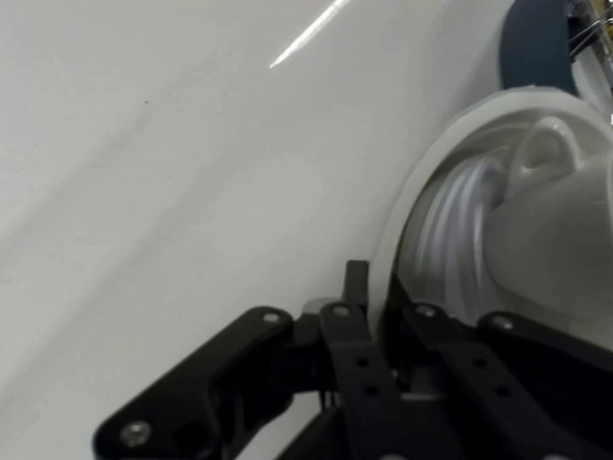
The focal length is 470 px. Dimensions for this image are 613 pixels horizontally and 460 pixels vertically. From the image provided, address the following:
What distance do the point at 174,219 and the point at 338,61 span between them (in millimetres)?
127

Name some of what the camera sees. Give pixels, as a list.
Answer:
- white cup (560, 237)

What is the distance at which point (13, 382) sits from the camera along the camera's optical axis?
0.190 metres

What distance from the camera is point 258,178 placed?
0.797 ft

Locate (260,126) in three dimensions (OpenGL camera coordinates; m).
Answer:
(-0.024, 0.054, -0.242)

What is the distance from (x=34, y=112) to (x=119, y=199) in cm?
4.9

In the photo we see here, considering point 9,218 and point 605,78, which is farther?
point 605,78

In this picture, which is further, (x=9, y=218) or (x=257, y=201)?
(x=257, y=201)

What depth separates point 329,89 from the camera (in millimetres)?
261

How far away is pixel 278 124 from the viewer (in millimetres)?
248

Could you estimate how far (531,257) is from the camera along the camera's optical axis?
0.531 feet

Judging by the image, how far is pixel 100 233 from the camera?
0.675 ft

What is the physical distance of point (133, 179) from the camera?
0.697 feet

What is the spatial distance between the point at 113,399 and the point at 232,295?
7.3 centimetres

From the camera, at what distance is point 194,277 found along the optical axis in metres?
0.228

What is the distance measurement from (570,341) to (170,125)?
0.596 ft

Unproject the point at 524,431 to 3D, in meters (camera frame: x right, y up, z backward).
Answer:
(0.035, -0.033, -0.078)
